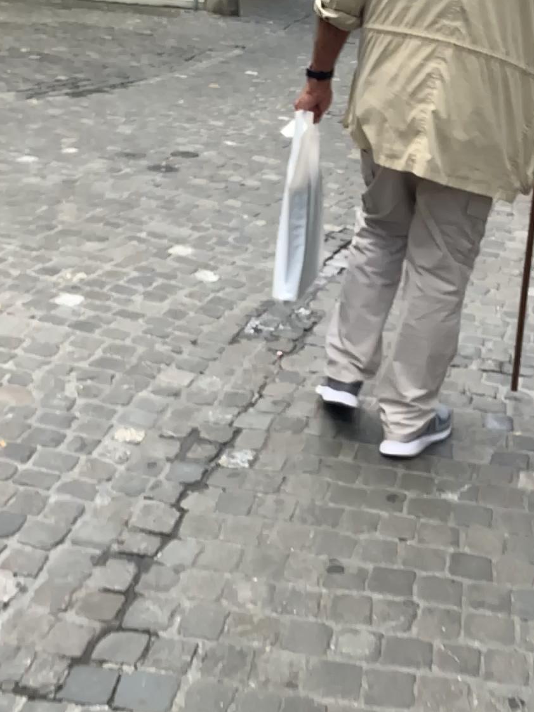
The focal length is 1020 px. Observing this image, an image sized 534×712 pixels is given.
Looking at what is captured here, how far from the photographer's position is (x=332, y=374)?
2.86 m

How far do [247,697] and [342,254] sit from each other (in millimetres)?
1258

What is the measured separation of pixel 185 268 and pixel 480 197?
171 centimetres

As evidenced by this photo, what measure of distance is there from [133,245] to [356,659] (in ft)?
7.97

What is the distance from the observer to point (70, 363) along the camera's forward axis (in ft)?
9.82

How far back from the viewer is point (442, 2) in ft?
6.93

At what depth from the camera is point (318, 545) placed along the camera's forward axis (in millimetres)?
2241

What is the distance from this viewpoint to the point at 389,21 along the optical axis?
2.18 metres

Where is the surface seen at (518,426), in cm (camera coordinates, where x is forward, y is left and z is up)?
(278, -69, -19)

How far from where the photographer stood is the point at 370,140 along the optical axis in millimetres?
2286

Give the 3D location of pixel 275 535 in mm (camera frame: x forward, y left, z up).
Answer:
(2272, -19, -396)

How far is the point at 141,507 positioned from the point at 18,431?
46cm

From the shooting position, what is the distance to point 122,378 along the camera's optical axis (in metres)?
2.95

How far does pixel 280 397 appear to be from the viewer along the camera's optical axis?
2916mm

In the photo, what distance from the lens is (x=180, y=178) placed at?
4.91 metres

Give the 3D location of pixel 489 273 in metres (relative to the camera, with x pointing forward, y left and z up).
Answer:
(3.53, -0.78, 0.29)
